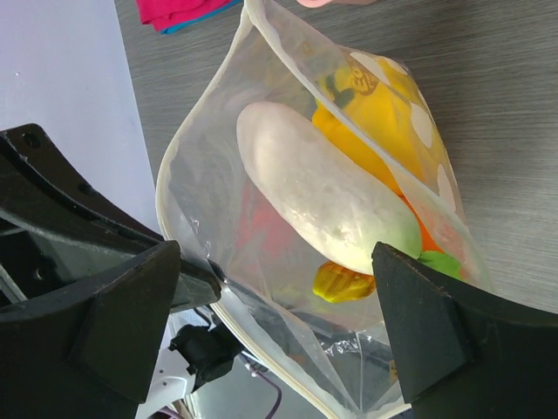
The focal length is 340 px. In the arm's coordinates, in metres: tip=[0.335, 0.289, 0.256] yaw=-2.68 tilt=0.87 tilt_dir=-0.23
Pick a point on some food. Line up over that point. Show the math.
Food: at (340, 209)
Where the gripper would land: (302, 236)
Offset right in the image ≈ 0.016 m
Offset up in the image ≈ 0.016 m
Image right, in the arm's axes = (cos(yaw), sin(yaw)) = (cos(-2.68), sin(-2.68)) = (-0.895, -0.445)
Image up, in the arm's axes = (-sin(yaw), cos(yaw)) = (0.445, -0.895)
Move = offset right × image right + offset up × image up = 0.016 × (-0.895, -0.445) + 0.016 × (0.445, -0.895) = (-0.007, -0.021) m
Target = tip + move = (0.335, 0.289) + (-0.007, -0.021) = (0.328, 0.268) m
Length of the move = √((-0.007)² + (-0.021)²) = 0.022 m
Lined up already (within 0.02 m)? 0.022 ≥ 0.02, so no
